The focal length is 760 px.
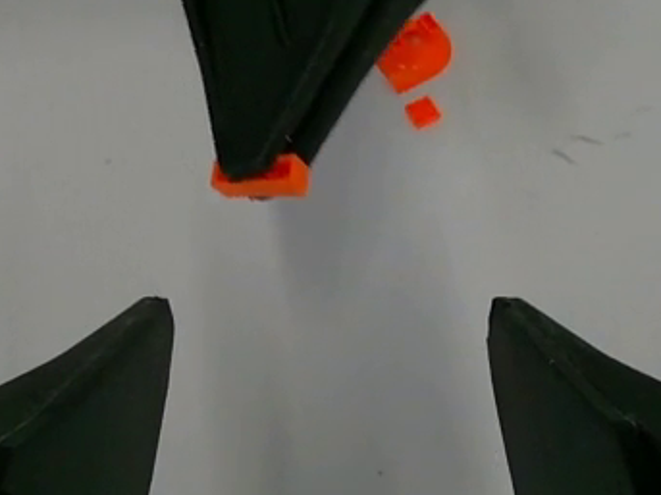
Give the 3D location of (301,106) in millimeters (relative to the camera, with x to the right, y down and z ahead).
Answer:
(-7, -36, 192)

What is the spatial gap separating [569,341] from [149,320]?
73 mm

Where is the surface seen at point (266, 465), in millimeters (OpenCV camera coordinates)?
(-30, 103, 364)

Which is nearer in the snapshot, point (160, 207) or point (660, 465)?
point (660, 465)

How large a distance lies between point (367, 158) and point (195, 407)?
16.3cm

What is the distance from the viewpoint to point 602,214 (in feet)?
1.310

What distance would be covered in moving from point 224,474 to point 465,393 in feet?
0.396

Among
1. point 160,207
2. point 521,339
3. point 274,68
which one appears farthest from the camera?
point 160,207

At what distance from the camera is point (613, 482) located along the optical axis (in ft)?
0.285

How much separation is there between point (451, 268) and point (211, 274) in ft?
0.418

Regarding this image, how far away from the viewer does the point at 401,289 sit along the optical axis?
15.47 inches

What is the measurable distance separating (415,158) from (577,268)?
0.106 meters

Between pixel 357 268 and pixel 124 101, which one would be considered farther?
pixel 124 101

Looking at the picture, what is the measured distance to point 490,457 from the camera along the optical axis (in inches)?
13.97

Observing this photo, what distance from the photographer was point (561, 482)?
107 mm

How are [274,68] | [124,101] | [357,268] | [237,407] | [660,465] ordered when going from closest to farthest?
[660,465] → [274,68] → [237,407] → [357,268] → [124,101]

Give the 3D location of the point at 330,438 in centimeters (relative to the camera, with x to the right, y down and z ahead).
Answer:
(0.0, 9.1, 36.6)

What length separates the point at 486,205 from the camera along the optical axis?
40.8 centimetres

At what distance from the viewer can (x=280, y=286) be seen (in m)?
0.400

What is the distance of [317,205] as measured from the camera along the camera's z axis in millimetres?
418

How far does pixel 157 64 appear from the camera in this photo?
1.541 ft

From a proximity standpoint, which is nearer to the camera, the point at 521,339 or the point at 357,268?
the point at 521,339

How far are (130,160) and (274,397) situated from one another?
0.167 m
